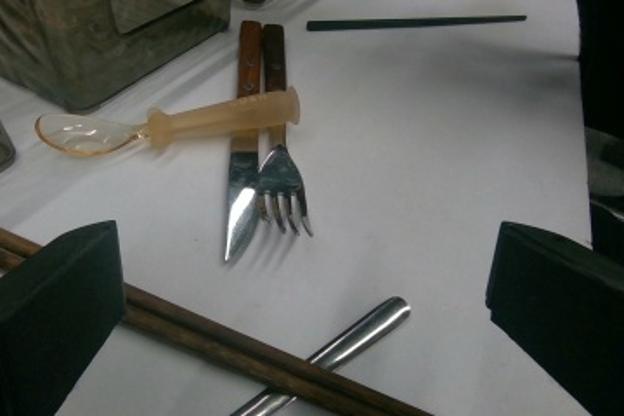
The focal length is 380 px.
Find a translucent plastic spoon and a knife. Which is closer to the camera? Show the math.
Translucent plastic spoon: pixel (85, 136), depth: about 19.1 cm
Knife: pixel (243, 212), depth: about 17.0 cm
Depths: 17.0 < 19.1
Closer to the camera: knife
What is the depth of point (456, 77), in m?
0.284
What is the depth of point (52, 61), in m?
0.182
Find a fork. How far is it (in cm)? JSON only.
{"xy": [281, 188], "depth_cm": 18.3}
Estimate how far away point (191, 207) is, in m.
0.173
